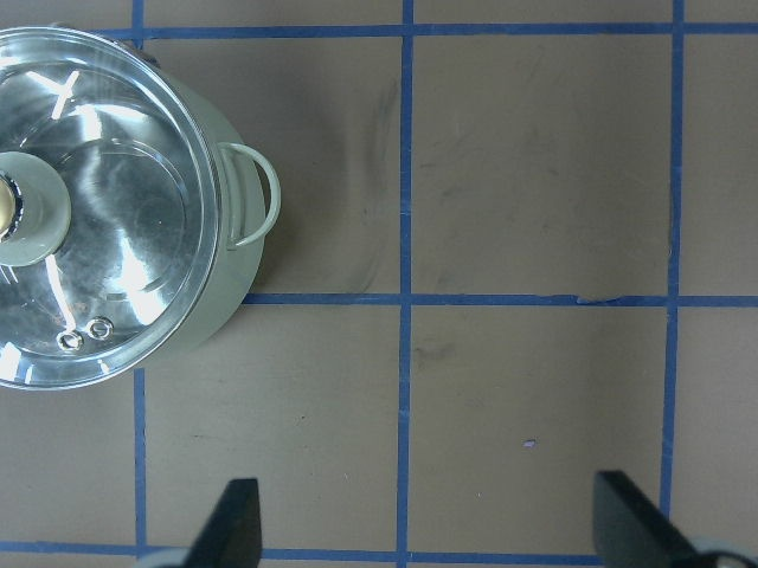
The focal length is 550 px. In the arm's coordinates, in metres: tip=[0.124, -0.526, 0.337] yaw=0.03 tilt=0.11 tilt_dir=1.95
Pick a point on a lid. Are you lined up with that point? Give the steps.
Lid: pixel (109, 188)
Going straight down, the gripper lands at: (411, 352)
Offset right in the image ≈ -0.218 m
Offset up in the image ≈ 0.135 m
Image right, in the arm's axes = (cos(yaw), sin(yaw)) = (cos(0.03), sin(0.03)) = (1.000, 0.030)
Image up, in the arm's axes = (-sin(yaw), cos(yaw)) = (-0.030, 1.000)
Move = offset right × image right + offset up × image up = -0.218 × (1.000, 0.030) + 0.135 × (-0.030, 1.000) = (-0.222, 0.128) m
New position = tip + move = (0.124, -0.526) + (-0.222, 0.128) = (-0.098, -0.398) m
Length of the move = √((-0.222)² + 0.128²) = 0.256 m
Lined up (within 0.02 m)? 0.256 ≥ 0.02, so no
